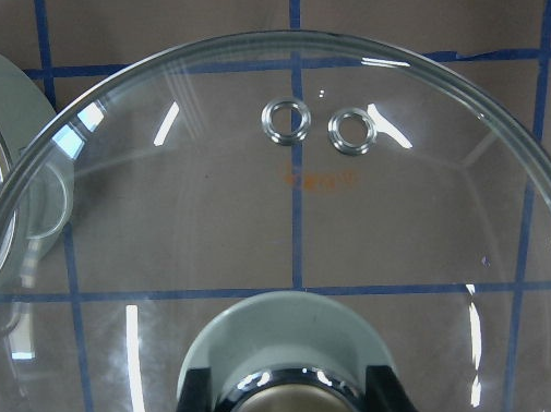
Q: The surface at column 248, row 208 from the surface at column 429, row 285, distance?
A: Measured point to point, the surface at column 248, row 208 and the surface at column 429, row 285 are 7.8 inches apart.
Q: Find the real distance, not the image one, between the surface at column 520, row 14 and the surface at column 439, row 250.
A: The surface at column 520, row 14 and the surface at column 439, row 250 are 9.2 inches apart.
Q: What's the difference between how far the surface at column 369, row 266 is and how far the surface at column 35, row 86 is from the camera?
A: The distance from the camera to the surface at column 369, row 266 minus the distance to the surface at column 35, row 86 comes out to 3.6 inches.
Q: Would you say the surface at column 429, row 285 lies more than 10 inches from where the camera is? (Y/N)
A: Y
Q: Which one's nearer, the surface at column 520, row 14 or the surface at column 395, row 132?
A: In the comparison between the surface at column 520, row 14 and the surface at column 395, row 132, the closer to the camera is the surface at column 395, row 132.
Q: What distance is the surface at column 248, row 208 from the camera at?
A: The distance between the camera and the surface at column 248, row 208 comes out to 20.1 inches.
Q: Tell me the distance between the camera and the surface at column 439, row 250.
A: The surface at column 439, row 250 is at a depth of 19.7 inches.
